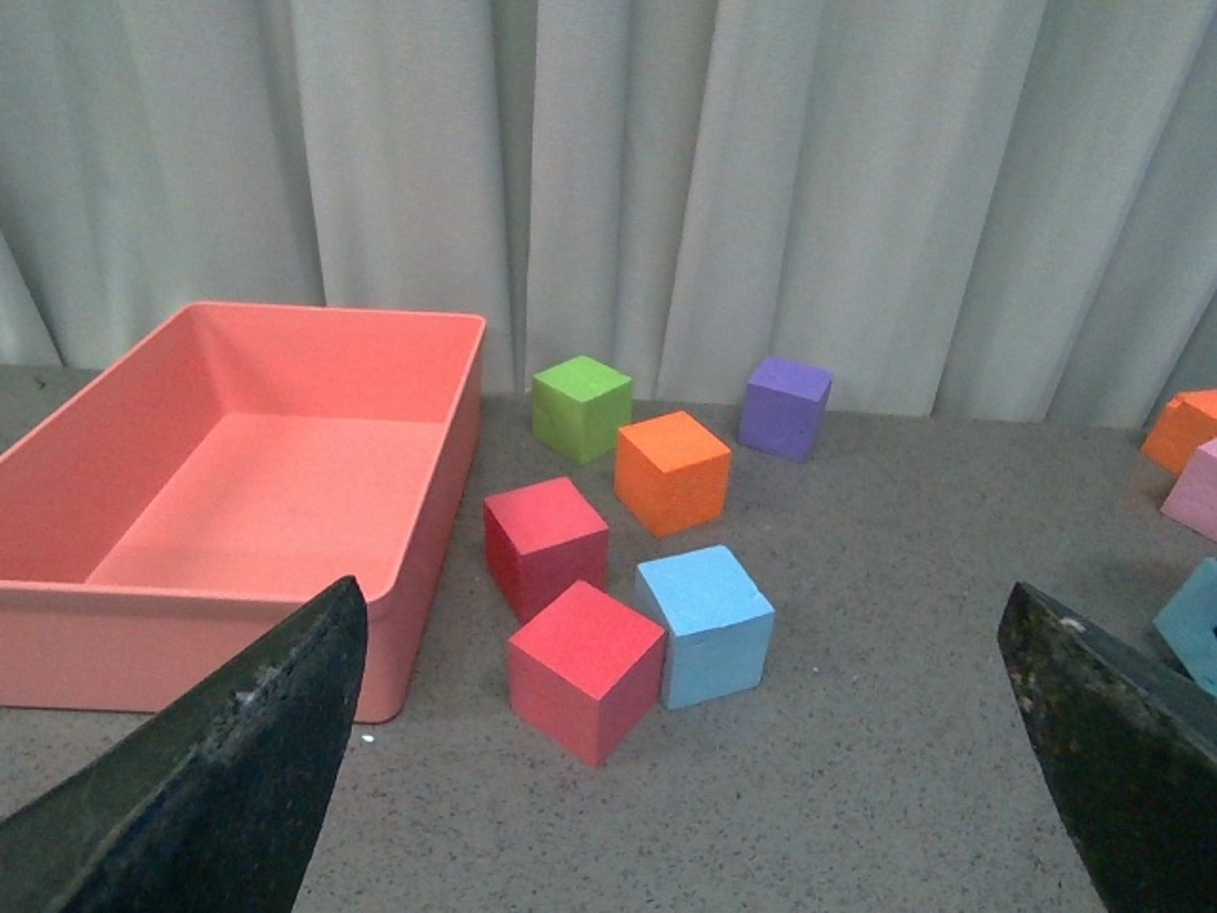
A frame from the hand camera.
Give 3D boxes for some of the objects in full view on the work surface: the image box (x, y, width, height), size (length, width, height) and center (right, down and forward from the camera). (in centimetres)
pink cube: [508, 582, 158, 185], [6.4, 5.9, 5.9], [-1.1, 12.0, 40.5] cm
blue cube: [635, 546, 139, 163], [6.1, 6.0, 6.2], [5.0, 10.2, 43.6] cm

